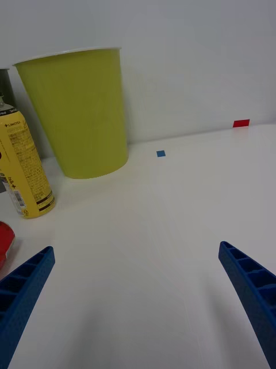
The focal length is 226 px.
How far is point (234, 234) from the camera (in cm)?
27.3
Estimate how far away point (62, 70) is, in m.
0.36
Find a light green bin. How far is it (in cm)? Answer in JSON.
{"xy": [80, 112], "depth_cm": 40.1}
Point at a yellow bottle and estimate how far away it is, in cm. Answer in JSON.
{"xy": [24, 166], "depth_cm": 33.0}
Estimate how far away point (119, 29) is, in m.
0.49
